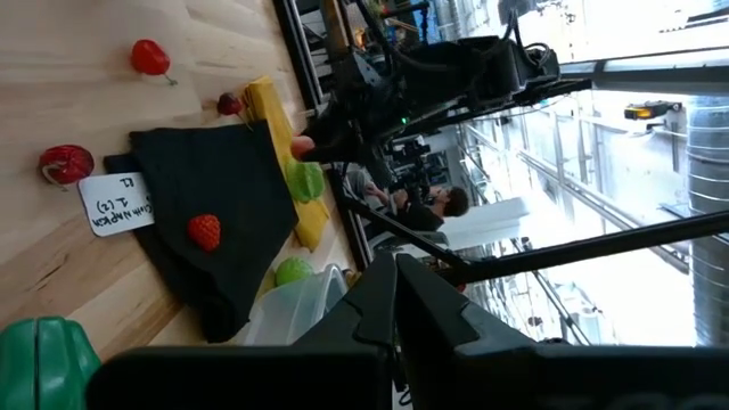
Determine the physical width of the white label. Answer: My estimate is 0.040 metres.
